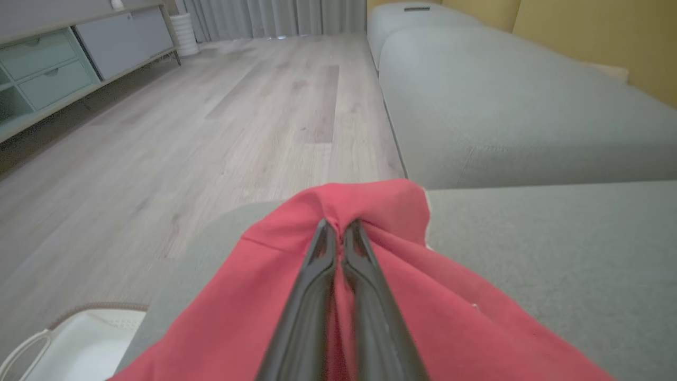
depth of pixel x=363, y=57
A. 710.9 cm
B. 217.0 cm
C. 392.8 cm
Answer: B
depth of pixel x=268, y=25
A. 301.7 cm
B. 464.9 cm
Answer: A
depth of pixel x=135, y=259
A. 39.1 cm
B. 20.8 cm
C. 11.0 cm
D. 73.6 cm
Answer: D
